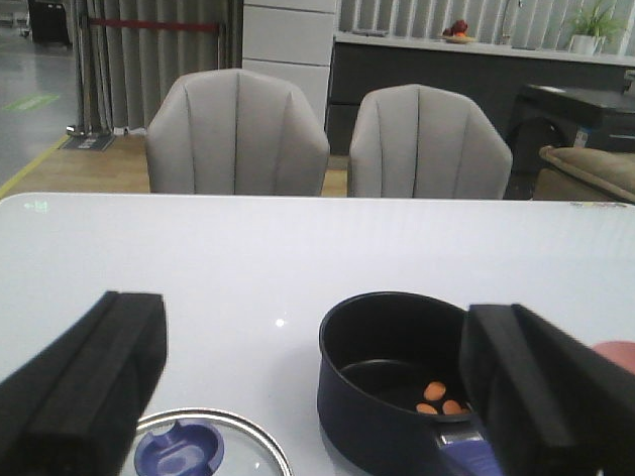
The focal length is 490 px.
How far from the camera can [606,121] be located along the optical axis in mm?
1948

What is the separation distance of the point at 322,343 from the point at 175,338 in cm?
21.0

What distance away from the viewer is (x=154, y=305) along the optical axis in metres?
0.100

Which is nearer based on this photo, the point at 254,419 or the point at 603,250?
the point at 254,419

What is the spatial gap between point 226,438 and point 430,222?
1.966 ft

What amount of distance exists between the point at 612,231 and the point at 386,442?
791mm

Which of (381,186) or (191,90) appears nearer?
(191,90)

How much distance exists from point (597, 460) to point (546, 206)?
1088 millimetres

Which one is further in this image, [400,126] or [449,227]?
[400,126]

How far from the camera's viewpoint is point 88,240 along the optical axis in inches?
29.12

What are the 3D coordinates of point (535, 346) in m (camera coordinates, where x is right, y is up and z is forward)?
(0.039, -0.019, 0.091)

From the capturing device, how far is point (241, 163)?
4.733ft

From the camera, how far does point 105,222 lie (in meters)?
0.799

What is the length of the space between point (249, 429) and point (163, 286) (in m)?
0.267

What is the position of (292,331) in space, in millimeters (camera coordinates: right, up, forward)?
(-29, -108, 580)

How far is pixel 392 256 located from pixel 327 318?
346mm

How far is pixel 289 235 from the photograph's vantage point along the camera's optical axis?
0.816 m

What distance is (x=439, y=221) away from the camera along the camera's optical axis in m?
0.931

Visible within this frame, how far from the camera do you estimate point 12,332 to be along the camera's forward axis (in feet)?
1.774

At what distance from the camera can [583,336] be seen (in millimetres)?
631

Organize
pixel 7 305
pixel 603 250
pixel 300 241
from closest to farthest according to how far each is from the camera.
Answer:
pixel 7 305 → pixel 300 241 → pixel 603 250

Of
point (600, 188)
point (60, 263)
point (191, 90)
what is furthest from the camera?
point (600, 188)

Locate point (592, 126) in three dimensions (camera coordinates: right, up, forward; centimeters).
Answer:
(110.3, 44.9, 198.7)
